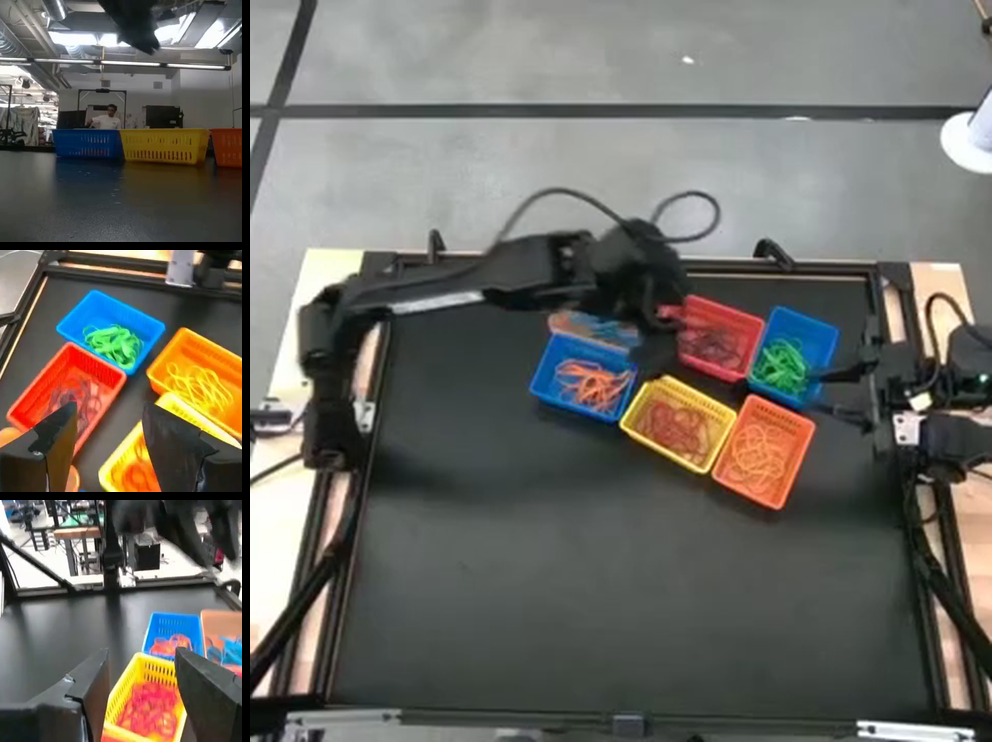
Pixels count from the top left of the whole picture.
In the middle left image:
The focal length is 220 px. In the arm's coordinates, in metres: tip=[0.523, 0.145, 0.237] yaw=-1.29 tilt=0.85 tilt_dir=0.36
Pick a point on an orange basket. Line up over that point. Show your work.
Orange basket: at (230, 360)
Going straight down, the gripper lands at: (112, 460)
Offset right in the image: about 0.191 m
Offset up in the image: about 0.145 m
Image right, in the arm's axes = (cos(yaw), sin(yaw)) = (cos(-1.29), sin(-1.29)) = (0.277, -0.961)
Image up, in the arm's axes = (-sin(yaw), cos(yaw)) = (0.961, 0.277)
Move = offset right * image right + offset up * image up = 0.191 * (0.277, -0.961) + 0.145 * (0.961, 0.277) = (0.192, -0.143) m
New position = tip + move = (0.523, 0.145) + (0.192, -0.143) = (0.715, 0.002) m
Distance to move = sqrt(0.192^2 + (-0.143)^2) = 0.239 m
Lined up to begin with (within 0.02 m)? 0.239 >= 0.02, so no
